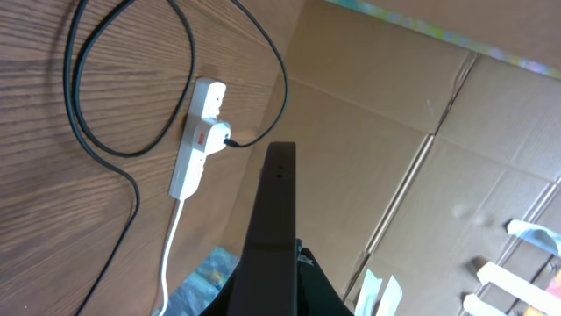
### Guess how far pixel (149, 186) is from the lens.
The camera sees pixel (149, 186) at a depth of 418 millimetres.

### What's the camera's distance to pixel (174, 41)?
The distance between the lens and pixel (174, 41) is 343 millimetres.

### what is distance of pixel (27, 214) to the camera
Looking through the camera, pixel (27, 214) is about 253 millimetres away.

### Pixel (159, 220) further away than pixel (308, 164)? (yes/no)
no

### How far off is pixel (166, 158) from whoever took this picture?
Pixel (166, 158) appears at a camera distance of 431 millimetres.

